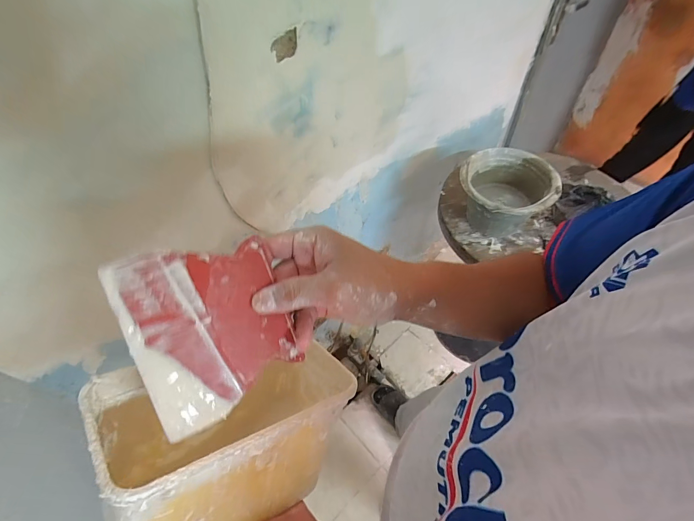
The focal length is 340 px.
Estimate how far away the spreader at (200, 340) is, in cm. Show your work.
Opposite edges: (138, 256), (209, 427)
Actual span ≈ 13.4 cm
Apparent span = √((209 - 138)² + (427 - 256)²) = 185 px
Depth = focal length × actual span / apparent span = 340 × 13.4 / 185 = 24.6 cm
